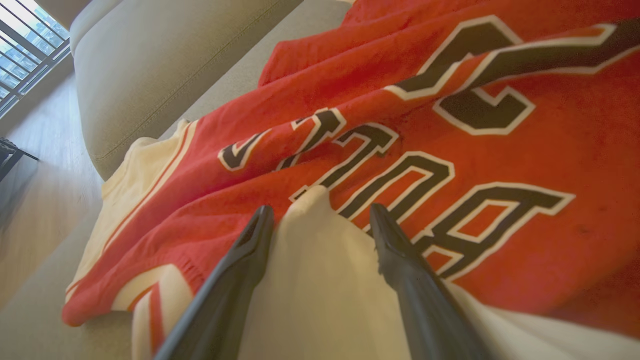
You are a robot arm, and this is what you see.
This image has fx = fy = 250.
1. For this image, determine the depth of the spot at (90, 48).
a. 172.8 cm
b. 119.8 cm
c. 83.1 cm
c
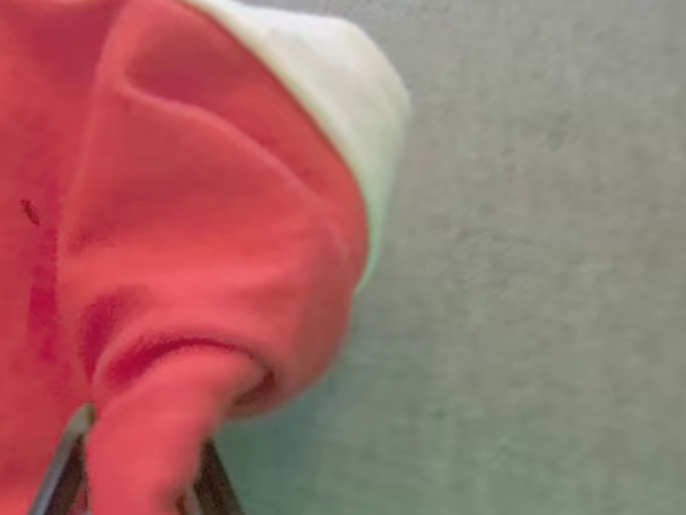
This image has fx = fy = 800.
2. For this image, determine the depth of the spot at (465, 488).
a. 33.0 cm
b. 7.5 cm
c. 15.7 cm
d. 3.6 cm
c
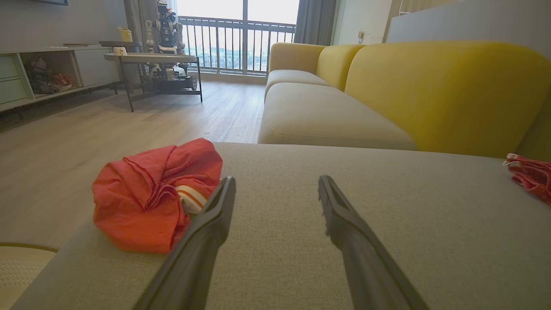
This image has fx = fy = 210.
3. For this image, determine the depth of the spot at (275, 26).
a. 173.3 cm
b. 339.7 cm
b
